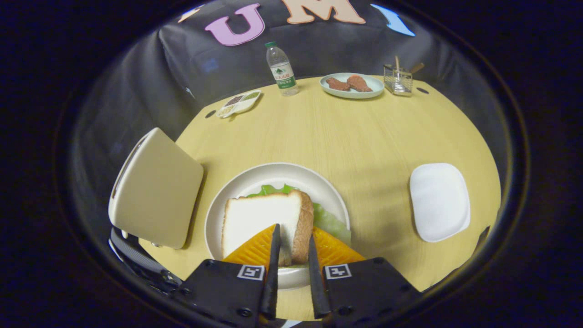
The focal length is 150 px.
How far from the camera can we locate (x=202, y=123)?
20.23 inches

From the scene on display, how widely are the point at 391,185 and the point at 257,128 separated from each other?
1.084ft

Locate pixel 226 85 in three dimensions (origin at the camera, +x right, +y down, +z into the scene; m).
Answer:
(-0.383, -0.530, 0.631)

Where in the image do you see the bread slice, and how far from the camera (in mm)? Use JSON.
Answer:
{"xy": [264, 223], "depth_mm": 157}

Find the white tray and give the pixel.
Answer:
(439, 200)

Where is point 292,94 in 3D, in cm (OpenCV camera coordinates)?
(-1.1, -28.8, 43.6)

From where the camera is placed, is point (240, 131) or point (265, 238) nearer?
point (265, 238)

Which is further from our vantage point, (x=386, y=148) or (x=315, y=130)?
(x=315, y=130)

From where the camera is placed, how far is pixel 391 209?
16.9 cm

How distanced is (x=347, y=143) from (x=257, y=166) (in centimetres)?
16.5

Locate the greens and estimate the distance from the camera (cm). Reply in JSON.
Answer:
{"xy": [330, 221], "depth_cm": 16.4}

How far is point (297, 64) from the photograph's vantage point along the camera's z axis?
53.8 centimetres

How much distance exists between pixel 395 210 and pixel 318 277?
0.530 ft

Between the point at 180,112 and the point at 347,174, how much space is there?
928mm

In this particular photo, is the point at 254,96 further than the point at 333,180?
Yes

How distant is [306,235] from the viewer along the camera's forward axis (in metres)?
0.122

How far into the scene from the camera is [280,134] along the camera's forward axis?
31.8 centimetres

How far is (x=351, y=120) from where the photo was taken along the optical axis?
296 millimetres

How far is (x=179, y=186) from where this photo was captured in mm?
218

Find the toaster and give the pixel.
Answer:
[155, 192]

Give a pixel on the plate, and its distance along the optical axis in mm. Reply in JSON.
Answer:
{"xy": [237, 186], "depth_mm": 232}

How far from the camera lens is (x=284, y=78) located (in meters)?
0.376
